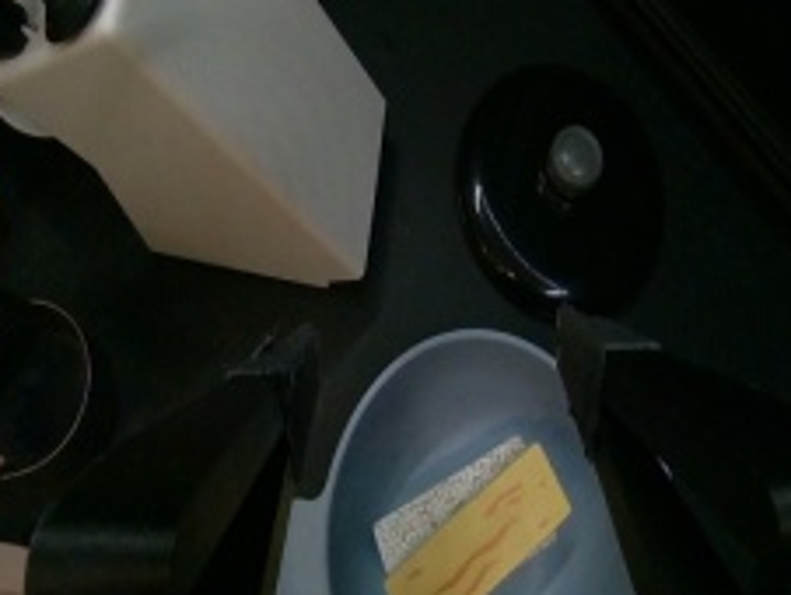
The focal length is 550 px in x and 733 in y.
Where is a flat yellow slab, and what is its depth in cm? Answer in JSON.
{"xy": [491, 551], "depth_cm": 21.6}
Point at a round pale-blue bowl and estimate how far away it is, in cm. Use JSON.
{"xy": [348, 481], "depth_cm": 22.0}
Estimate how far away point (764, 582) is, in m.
0.075
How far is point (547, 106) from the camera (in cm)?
30.5
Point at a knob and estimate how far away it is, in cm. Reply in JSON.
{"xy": [565, 173], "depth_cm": 27.6}
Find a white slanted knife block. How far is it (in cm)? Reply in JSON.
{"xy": [208, 78], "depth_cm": 18.2}
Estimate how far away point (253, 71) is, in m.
0.201
